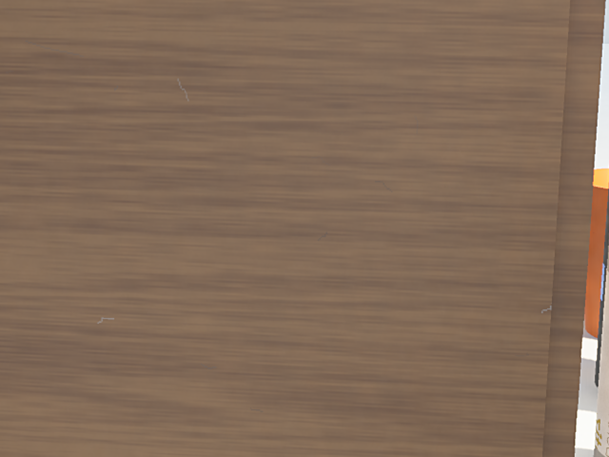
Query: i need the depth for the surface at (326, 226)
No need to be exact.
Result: 28 cm.
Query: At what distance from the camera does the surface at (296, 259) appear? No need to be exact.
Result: 28 cm.
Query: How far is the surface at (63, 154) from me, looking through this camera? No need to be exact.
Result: 28 cm.
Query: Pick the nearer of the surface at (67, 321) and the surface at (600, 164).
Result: The surface at (67, 321).
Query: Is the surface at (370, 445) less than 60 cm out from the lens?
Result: Yes.
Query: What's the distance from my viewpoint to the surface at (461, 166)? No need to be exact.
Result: 27 cm.
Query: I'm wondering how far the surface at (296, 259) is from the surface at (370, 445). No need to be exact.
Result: 5 cm.
